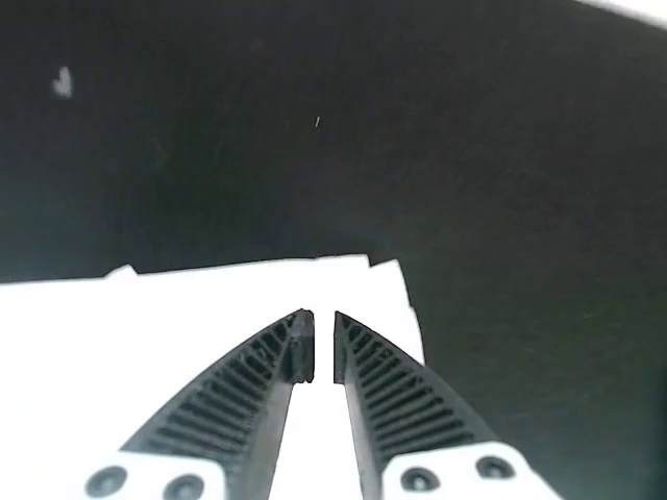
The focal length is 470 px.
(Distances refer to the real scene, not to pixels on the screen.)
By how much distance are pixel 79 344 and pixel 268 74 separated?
0.149m

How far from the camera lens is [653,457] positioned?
18.0 centimetres

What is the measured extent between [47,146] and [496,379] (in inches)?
8.99

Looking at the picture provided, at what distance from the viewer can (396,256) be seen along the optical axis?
0.674 feet

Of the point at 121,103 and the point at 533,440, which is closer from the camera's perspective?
the point at 533,440

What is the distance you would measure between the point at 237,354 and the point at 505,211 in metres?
0.145

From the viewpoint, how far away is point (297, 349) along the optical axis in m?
0.119

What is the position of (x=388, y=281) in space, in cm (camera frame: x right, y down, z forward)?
(2.6, 1.7, 20.2)

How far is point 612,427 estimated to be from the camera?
184mm

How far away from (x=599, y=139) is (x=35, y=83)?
27.1 cm

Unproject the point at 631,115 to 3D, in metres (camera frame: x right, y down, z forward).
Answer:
(0.139, -0.058, 0.217)

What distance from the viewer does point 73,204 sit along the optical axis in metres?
0.219

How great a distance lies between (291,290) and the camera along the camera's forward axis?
0.660 feet

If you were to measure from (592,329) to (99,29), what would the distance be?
27.1 cm

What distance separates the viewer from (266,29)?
23.8cm

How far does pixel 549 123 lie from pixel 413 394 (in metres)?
0.171

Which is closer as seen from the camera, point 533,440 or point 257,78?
point 533,440

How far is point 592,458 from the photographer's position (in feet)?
0.595

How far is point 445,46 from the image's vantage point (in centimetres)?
23.1

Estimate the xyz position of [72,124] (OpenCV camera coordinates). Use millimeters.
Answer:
(-123, -57, 230)
